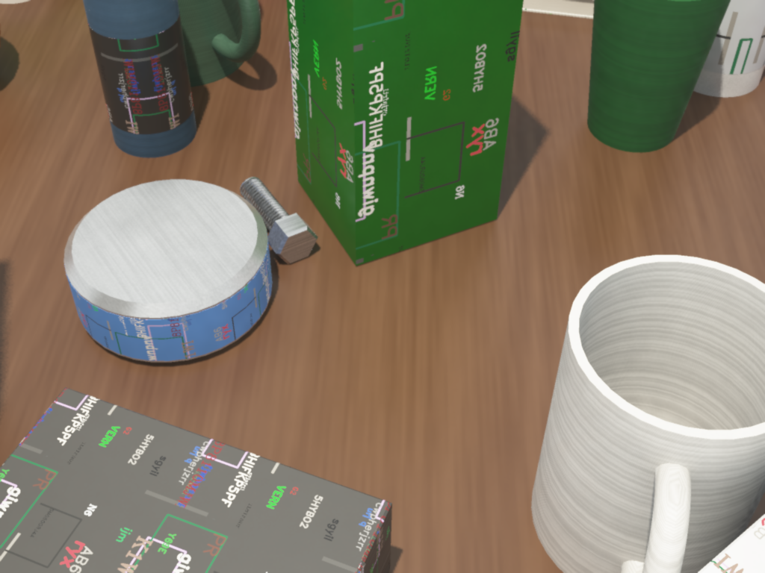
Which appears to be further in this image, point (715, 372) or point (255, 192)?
point (255, 192)

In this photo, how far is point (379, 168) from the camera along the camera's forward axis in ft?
1.399

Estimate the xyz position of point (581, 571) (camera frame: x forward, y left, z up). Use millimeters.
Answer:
(344, -68, -98)

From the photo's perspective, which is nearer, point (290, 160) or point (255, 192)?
point (255, 192)

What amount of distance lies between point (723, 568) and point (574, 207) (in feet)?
0.826

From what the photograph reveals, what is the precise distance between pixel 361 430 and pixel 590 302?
11.8 cm

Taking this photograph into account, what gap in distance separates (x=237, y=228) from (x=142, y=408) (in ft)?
0.278

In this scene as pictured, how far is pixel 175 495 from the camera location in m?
0.324

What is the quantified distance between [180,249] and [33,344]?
7.6cm

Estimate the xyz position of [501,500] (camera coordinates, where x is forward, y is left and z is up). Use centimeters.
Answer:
(37.4, -4.4, -8.0)

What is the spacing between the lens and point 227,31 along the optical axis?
1.812ft

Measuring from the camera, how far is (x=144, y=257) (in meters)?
0.414

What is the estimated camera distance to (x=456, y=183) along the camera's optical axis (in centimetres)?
45.5

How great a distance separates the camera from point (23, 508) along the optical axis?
0.320 meters

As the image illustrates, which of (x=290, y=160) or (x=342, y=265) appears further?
(x=290, y=160)

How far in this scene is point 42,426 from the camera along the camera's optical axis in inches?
13.48

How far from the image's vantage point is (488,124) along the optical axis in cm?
43.9
